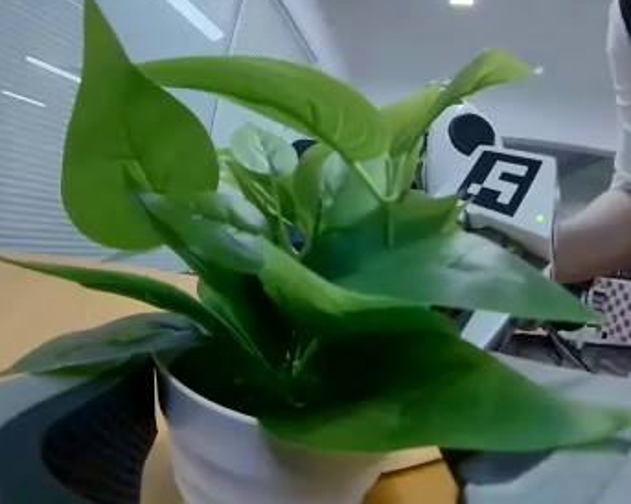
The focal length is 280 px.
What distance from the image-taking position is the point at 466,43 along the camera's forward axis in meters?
2.105

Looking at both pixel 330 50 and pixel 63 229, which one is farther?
pixel 330 50

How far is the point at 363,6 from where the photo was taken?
7.139 feet

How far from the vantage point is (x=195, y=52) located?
37.31 inches

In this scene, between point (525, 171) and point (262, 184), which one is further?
point (525, 171)

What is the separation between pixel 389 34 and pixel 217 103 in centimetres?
241.1

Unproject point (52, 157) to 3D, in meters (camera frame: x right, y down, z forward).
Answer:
(-0.741, -0.250, 0.561)

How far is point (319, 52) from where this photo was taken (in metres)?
2.125

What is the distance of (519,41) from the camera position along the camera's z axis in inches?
70.75

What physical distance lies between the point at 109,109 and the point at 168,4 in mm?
1221

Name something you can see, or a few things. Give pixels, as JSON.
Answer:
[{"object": "white ribbed pot", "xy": [247, 492]}]

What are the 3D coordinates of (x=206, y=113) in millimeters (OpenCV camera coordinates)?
(-490, -627, 1103)

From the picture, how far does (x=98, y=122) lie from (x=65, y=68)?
0.900 metres

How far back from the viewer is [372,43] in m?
2.615

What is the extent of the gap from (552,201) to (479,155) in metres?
0.071

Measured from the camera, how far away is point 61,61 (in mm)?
492

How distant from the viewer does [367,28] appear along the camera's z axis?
8.006 feet

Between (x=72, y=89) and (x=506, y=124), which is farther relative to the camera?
(x=506, y=124)
